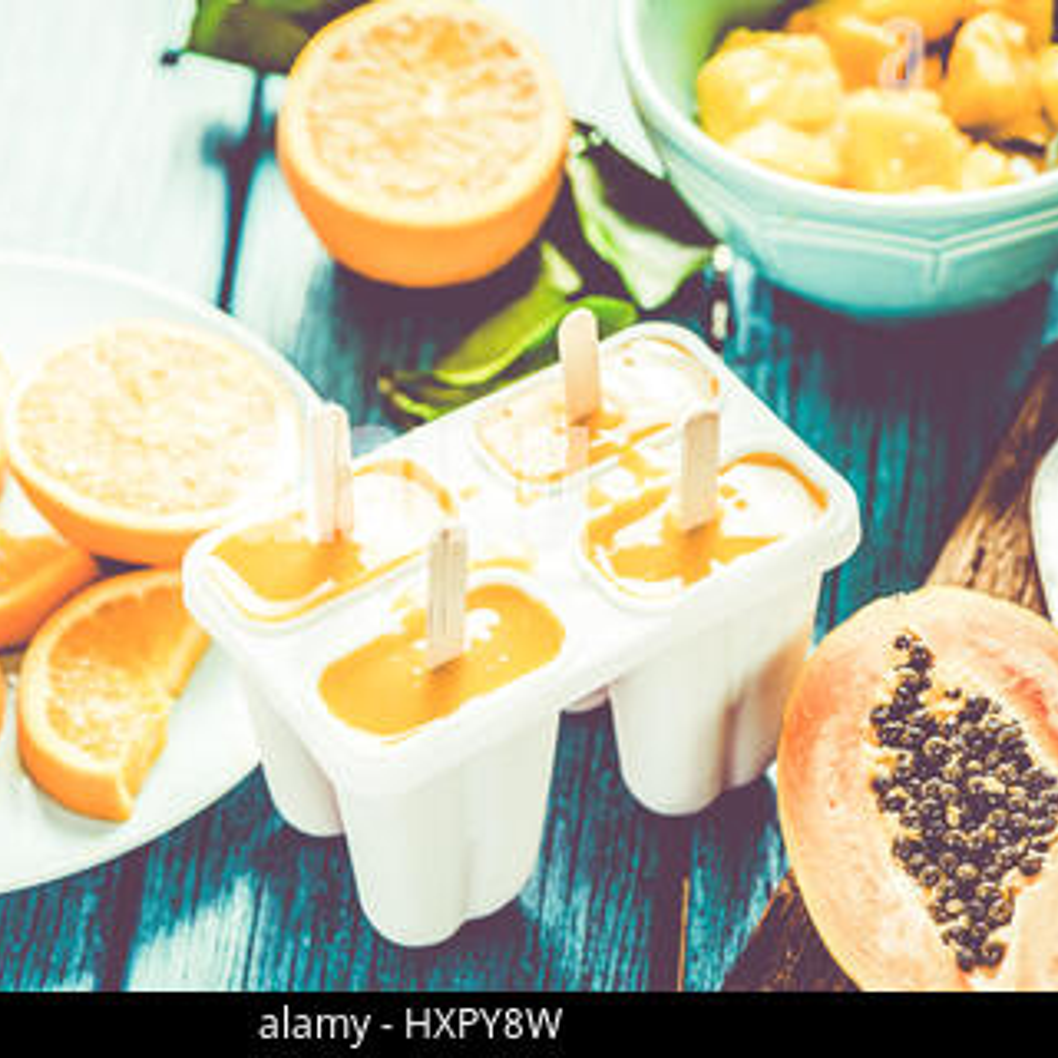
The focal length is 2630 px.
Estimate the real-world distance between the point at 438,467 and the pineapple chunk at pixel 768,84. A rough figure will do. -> around 0.16 meters
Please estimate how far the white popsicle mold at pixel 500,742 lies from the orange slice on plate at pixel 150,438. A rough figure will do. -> around 0.15 meters
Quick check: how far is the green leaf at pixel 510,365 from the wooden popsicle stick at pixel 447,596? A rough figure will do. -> around 0.17 meters
